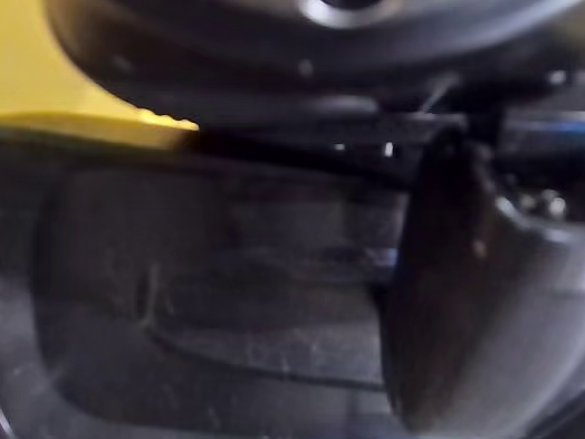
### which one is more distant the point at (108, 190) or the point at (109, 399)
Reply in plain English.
Of the point at (108, 190) and the point at (109, 399), the one sitting further away is the point at (109, 399).

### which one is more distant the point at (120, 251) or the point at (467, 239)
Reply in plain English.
Of the point at (120, 251) and the point at (467, 239), the one sitting further away is the point at (120, 251).

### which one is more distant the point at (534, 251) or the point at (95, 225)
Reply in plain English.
Of the point at (534, 251) and the point at (95, 225), the one sitting further away is the point at (95, 225).

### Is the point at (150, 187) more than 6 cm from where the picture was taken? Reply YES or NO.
YES.

